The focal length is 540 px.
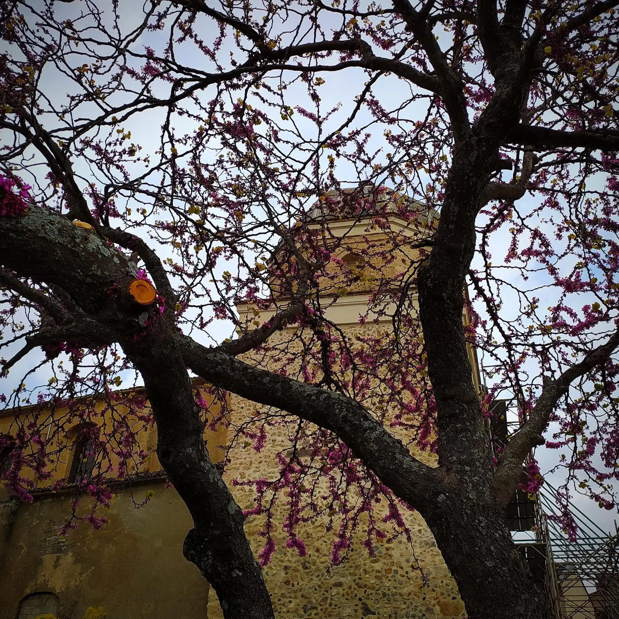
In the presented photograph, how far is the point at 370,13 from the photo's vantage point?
4.59 m

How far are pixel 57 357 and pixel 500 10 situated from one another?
4.86 m

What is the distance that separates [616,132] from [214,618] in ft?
27.5

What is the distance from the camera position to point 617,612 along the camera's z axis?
29.4ft

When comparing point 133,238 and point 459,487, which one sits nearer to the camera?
point 459,487

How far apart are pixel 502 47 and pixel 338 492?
636 cm

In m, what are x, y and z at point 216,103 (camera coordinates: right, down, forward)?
(-0.82, -1.83, 4.76)

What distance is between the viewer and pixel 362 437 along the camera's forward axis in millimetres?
3250

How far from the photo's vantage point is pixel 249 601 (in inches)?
126

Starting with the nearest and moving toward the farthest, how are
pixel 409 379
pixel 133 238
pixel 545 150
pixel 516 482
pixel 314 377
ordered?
pixel 516 482 < pixel 545 150 < pixel 133 238 < pixel 314 377 < pixel 409 379

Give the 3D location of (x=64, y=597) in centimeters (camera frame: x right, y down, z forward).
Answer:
(-471, 555, 1033)

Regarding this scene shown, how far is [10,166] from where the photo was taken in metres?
4.11

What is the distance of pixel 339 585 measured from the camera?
7.78 m

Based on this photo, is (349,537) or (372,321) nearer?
(349,537)

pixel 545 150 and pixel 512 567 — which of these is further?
pixel 545 150

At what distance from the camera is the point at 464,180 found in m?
3.29

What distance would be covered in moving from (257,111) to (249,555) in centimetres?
388

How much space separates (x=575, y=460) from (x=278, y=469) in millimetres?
5255

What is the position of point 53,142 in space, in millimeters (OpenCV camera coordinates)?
(-1961, -1279, 4137)

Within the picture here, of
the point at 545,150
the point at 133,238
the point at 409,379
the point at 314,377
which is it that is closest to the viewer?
the point at 545,150

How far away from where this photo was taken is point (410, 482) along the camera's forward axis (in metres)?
3.02

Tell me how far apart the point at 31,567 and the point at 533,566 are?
403 inches

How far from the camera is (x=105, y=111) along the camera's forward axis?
3904 mm
